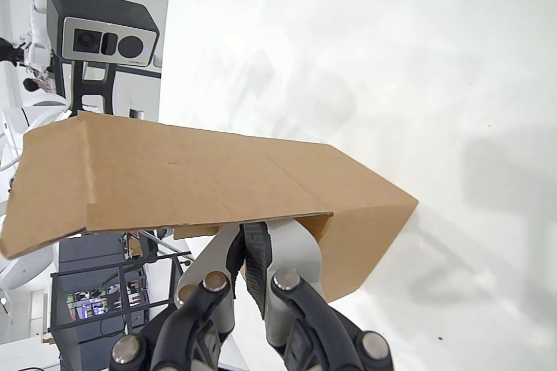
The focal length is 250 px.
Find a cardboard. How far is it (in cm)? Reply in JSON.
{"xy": [92, 173], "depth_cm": 7.6}
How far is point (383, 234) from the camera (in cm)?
14.6
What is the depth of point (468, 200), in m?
0.123
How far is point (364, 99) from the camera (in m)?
0.165
